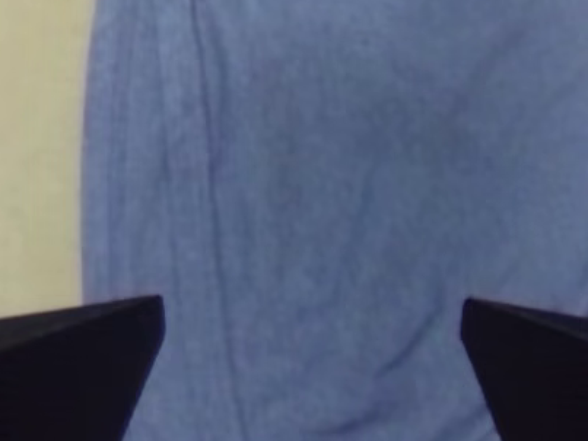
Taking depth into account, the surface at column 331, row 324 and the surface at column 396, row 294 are 38 mm apart.
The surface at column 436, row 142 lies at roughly 262 mm from the camera.
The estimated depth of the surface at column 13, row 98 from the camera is 210 mm.
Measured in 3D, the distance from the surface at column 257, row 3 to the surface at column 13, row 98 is 131 mm.
